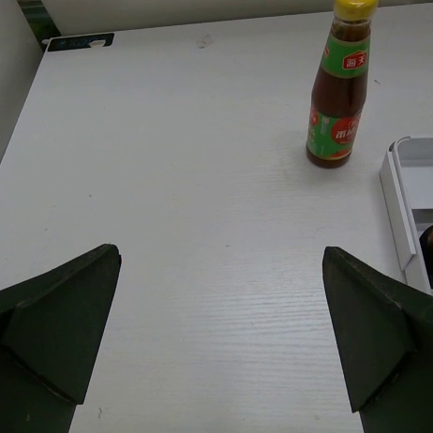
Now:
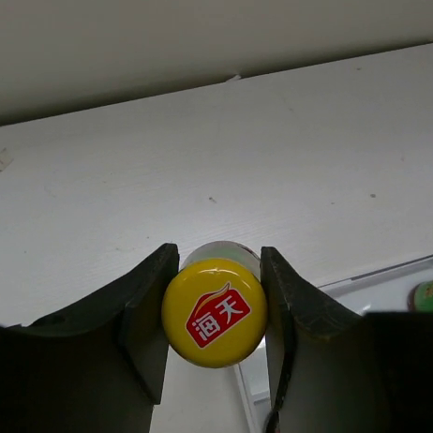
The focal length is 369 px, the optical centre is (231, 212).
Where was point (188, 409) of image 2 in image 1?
[337, 225]
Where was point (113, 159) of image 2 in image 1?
[292, 48]
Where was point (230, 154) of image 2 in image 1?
[396, 53]
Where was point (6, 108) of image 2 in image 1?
[214, 10]
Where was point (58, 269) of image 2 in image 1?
[237, 111]
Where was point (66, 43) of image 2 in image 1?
out of view
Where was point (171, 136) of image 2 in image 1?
hidden
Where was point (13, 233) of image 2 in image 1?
[206, 85]
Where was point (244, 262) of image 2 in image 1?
moved
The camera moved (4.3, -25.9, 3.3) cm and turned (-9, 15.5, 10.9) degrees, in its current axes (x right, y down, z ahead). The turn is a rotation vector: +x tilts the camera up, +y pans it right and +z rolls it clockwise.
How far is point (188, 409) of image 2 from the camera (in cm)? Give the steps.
In image 1: (337, 225)
Lens distortion: small
With the camera's turn undone = (337, 225) rotated by (9, -15.5, -10.9) degrees = (230, 157)
Disparity in y = 157 − 409 = -252 px
Pixels from centre = 157 − 212 = -55 px
Depth = (focal length × move down − pixels from centre × move ahead) ÷ disparity = (369 × (-25.9) − (-55) × 3.3) ÷ (-252) = (-9557.1 − (-181.5)) ÷ (-252) = -9375.6 ÷ (-252) = 37.2 cm
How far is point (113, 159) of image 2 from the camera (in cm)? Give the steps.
In image 1: (292, 48)
Lens distortion: small
With the camera's turn undone = (292, 48) rotated by (9, -15.5, -10.9) degrees = (152, -28)
Disparity in y = -28 − 159 = -187 px
Pixels from centre = -28 − 212 = -240 px
Depth = (focal length × move down − pixels from centre × move ahead) ÷ disparity = (369 × (-25.9) − (-240) × 3.3) ÷ (-187) = (-9557.1 − (-792)) ÷ (-187) = -8765.1 ÷ (-187) = 46.9 cm
